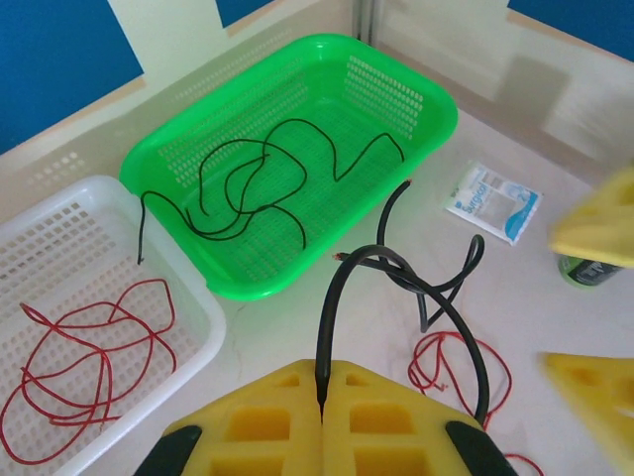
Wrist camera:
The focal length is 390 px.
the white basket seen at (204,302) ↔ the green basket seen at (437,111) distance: 14 in
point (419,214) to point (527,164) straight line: 7 in
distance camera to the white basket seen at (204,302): 14 in
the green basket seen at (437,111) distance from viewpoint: 19 in
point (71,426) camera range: 16 in
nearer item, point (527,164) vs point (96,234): point (96,234)
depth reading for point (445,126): 18 in
